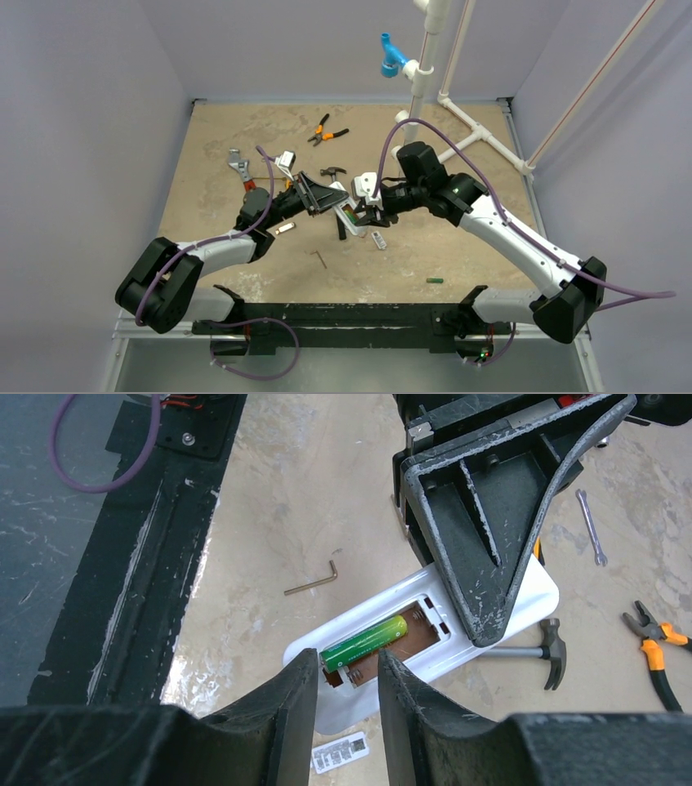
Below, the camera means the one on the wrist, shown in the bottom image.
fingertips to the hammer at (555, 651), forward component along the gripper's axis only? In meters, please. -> Looks like 0.14 m.
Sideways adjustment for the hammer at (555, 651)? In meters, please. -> Roughly 0.23 m to the right.
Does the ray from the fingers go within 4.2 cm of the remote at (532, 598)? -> No
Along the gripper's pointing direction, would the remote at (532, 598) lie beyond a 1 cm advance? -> Yes
